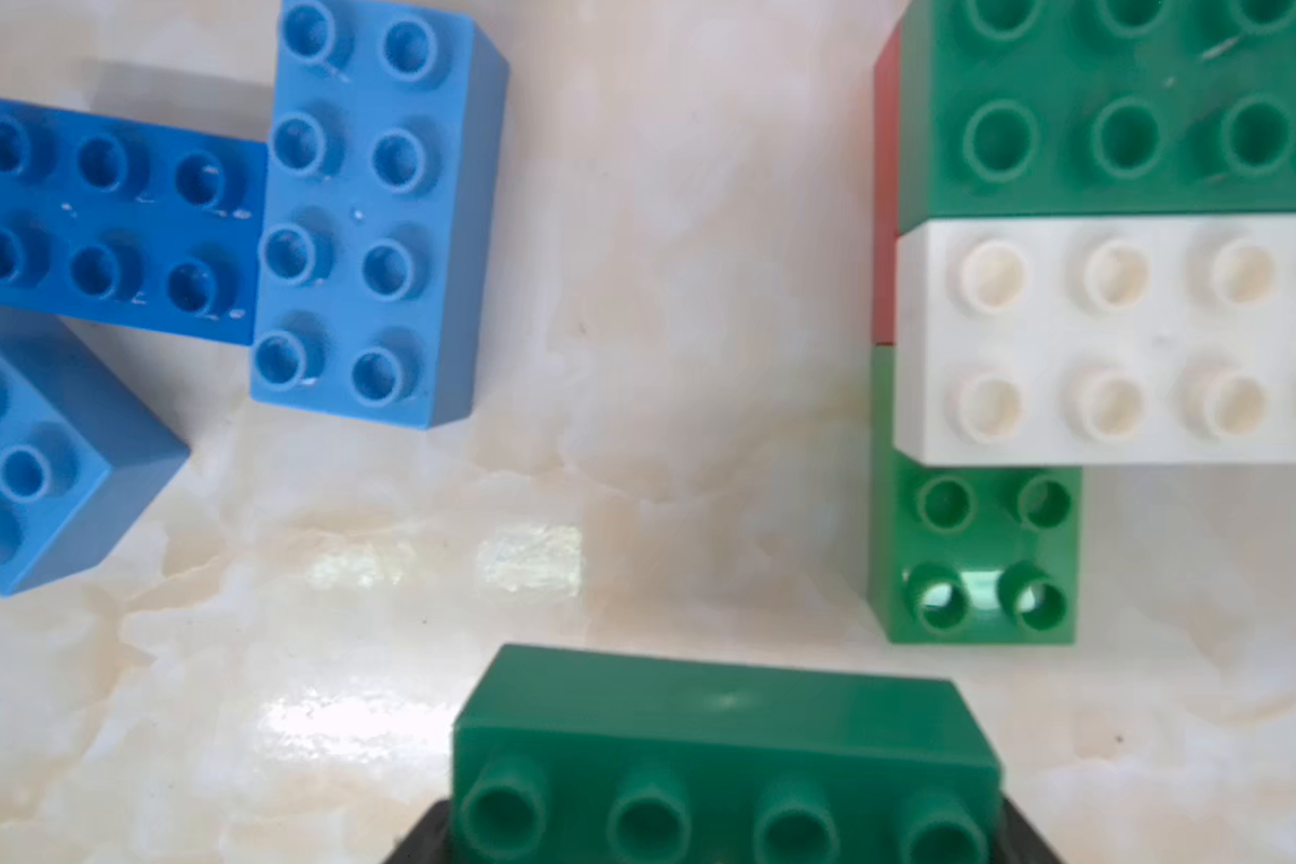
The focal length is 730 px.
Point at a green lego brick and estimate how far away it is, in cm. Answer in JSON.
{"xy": [719, 826], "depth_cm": 8.1}
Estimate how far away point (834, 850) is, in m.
0.078
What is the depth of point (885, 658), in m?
0.145
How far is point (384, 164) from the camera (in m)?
0.118
